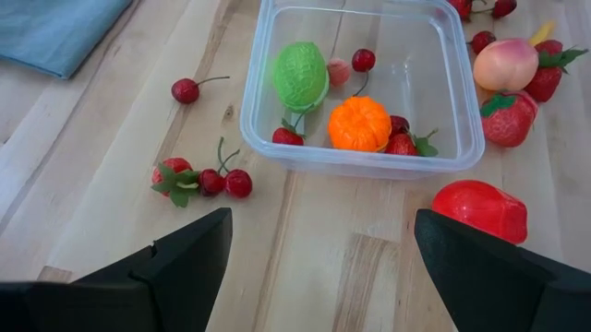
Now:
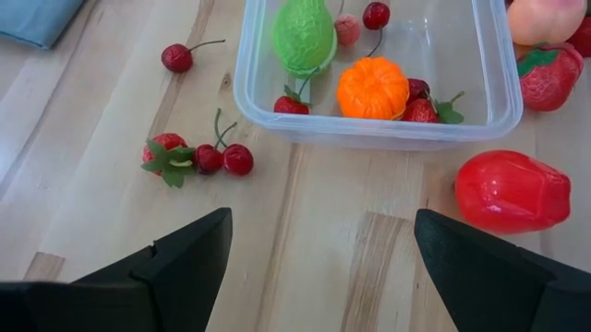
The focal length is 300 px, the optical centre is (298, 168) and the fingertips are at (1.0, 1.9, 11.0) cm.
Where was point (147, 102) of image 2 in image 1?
[156, 129]
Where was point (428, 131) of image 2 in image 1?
[408, 162]
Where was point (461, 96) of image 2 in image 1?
[435, 132]
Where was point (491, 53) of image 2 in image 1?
[459, 97]
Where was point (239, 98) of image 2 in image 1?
[244, 127]
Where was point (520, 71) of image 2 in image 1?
[484, 113]
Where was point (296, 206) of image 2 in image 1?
[290, 227]
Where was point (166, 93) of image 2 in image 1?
[173, 121]
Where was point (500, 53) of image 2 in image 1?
[465, 97]
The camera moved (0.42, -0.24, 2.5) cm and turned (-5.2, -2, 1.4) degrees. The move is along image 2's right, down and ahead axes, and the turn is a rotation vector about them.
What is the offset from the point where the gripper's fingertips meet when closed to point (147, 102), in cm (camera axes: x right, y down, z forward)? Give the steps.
Match in image 1: (156, 129)
Lens distortion: small
Without the rotation = (156, 129) rotated by (5.2, 2, -1.4) degrees = (165, 105)
Parallax in x = 165 − 147 = 18 px
Pixels from centre = 165 − 298 = -133 px
Depth = (focal length × move right − pixels from centre × move ahead) ÷ parallax = (300 × 0.42 − (-133) × 2.5) ÷ 18 = (126 − (-332.5)) ÷ 18 = 458.5 ÷ 18 = 25.5 cm
Right of the camera = (x − centre x) × depth ÷ focal length = (147 − 298) × 25.5 ÷ 300 = -12.8 cm
Down from the camera = (y − centre y) × depth ÷ focal length = (102 − 168) × 25.5 ÷ 300 = -5.6 cm
From the fingertips = (right, down, depth) − fingertips = (-12.8, -5.6, 25.5) − (1.0, 1.9, 11.0) = (-13.8, -7.5, 14.5) cm
Between the fingers? no
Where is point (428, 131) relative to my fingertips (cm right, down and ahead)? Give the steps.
Match in image 1: (408, 162)
Lens distortion: small
Without the rotation = (408, 162) rotated by (5.2, 2, -1.4) degrees = (420, 131)
Parallax in x = 420 − 428 = -8 px, too small to triangulate
Depth by eye ≈ 16.8 cm
Right of the camera = (x − centre x) × depth ÷ focal length = (428 − 298) × 16.8 ÷ 300 = 7.3 cm
Down from the camera = (y − centre y) × depth ÷ focal length = (131 − 168) × 16.8 ÷ 300 = -2.1 cm
From the fingertips = (right, down, depth) − fingertips = (7.3, -2.1, 16.8) − (1.0, 1.9, 11.0) = (6.3, -4.0, 5.8) cm
Between the fingers? no
